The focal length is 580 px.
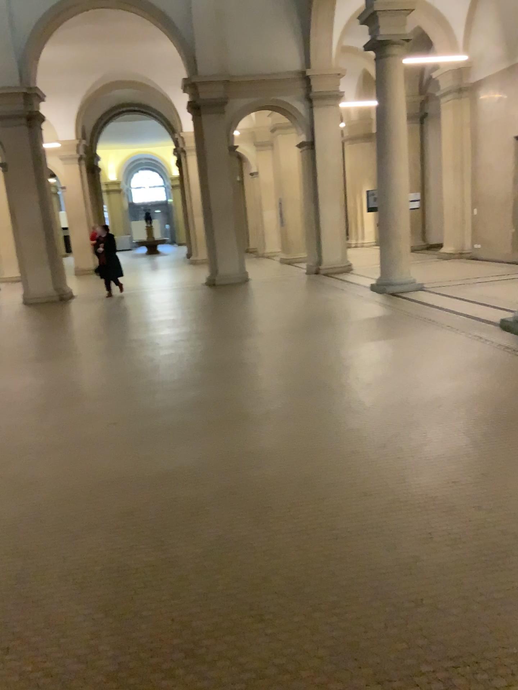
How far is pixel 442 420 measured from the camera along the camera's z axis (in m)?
4.13

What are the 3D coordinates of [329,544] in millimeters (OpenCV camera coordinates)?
(335, 975, 2707)

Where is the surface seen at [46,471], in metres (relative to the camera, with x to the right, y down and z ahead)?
(-1.40, 0.89, 3.81)

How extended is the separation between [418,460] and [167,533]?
158 centimetres

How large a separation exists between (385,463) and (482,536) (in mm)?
902

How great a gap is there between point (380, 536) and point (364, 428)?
142 cm

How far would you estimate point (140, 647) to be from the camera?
2.15m

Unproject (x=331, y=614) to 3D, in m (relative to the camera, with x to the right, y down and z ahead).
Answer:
(0.29, 1.08, 2.24)

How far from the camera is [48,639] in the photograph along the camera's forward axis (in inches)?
88.3

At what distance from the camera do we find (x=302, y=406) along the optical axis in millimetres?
4637

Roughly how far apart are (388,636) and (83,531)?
5.49 ft

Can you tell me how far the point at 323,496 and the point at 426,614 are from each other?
3.43 feet

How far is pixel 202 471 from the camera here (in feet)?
11.9

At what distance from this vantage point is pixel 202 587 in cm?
247

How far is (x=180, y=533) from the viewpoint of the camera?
291 cm

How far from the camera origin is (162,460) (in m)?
3.83

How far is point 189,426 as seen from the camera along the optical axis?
4410mm
